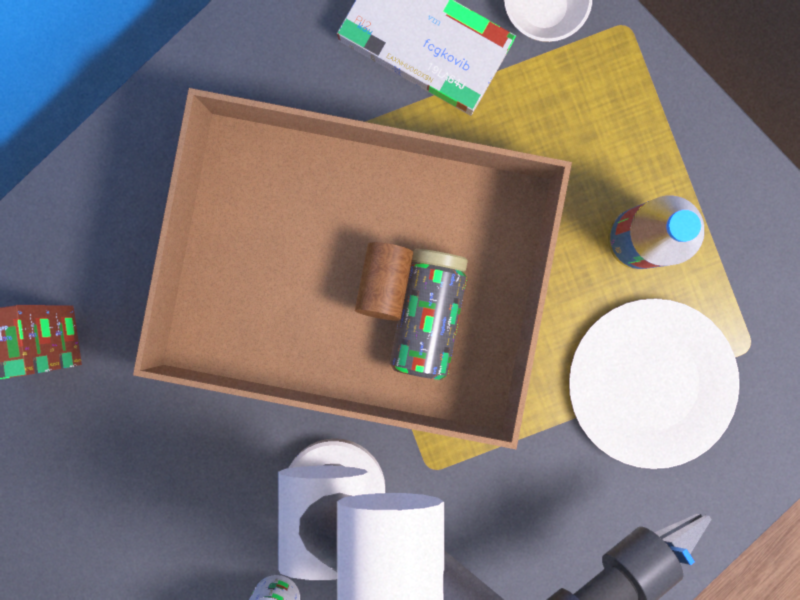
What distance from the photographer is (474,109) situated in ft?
4.181

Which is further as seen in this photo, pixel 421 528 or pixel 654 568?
pixel 654 568

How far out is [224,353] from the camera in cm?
128.5

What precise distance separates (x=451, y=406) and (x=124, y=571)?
41.4 cm

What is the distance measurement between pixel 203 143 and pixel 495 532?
21.50 inches

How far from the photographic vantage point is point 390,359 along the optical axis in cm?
124.7

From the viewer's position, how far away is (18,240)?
4.232ft

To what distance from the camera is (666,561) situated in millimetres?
1068

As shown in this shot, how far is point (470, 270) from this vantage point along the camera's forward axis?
1.285 metres

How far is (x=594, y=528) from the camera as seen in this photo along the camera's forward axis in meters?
1.288

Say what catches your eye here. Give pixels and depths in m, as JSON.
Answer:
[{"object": "box", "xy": [37, 339], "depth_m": 1.146}, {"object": "plate", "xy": [654, 383], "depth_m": 1.284}]

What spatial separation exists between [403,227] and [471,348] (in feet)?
0.514

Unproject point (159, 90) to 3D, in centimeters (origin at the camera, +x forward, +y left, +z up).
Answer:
(129.1, 27.2, 23.7)

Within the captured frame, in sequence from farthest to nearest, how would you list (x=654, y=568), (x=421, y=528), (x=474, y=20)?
(x=474, y=20) → (x=654, y=568) → (x=421, y=528)

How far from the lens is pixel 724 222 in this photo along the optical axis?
4.232ft

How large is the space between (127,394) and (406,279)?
34.7 cm

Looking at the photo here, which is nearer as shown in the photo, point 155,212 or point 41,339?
point 41,339

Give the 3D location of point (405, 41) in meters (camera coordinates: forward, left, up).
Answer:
(1.252, -0.006, 0.284)
